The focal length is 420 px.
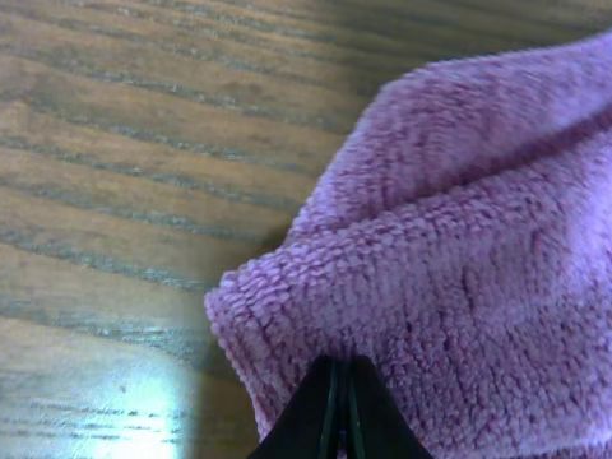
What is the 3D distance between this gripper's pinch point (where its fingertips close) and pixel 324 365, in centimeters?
1.1

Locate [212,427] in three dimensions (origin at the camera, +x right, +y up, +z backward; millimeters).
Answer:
(-22, -47, -100)

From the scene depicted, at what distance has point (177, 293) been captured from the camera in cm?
10.2

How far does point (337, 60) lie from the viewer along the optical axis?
10.9 cm

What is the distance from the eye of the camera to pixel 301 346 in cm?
9.2

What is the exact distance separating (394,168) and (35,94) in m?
0.090

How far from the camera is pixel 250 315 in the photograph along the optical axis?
0.301 ft

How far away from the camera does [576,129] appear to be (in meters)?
0.099

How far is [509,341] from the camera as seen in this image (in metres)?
0.093

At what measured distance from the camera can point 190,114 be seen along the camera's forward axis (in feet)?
0.350

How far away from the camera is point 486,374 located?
0.093 metres

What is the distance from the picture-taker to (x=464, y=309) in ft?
0.306

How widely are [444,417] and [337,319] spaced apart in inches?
1.35

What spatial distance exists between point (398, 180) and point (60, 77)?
87 millimetres

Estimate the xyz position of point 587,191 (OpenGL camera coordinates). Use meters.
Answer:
(0.068, 0.009, -0.095)

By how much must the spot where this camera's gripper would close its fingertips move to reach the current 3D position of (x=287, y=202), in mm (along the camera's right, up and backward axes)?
(-11, 41, -10)

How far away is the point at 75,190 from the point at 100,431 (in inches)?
2.24

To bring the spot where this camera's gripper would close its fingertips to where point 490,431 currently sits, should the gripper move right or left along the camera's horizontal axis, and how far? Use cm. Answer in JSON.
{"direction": "right", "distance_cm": 3.6}

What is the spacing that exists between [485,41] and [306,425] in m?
0.107

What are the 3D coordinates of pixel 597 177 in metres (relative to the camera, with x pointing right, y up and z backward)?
(0.071, 0.013, -0.095)

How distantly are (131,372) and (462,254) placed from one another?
82 millimetres
